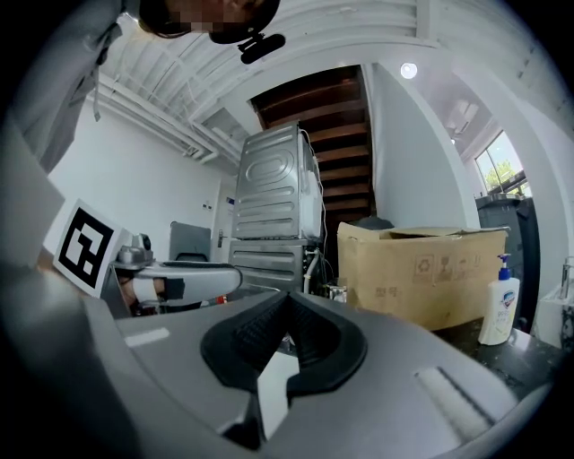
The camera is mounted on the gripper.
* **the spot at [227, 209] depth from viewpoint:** 102.1 inches.
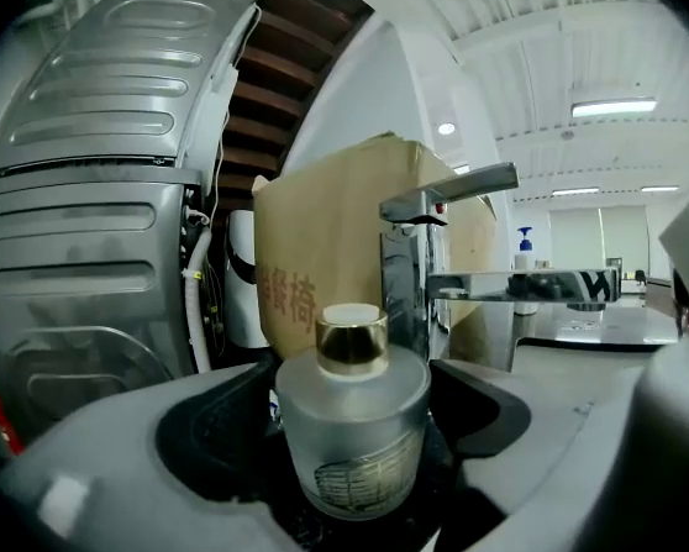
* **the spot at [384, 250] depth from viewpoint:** 5.6 inches.
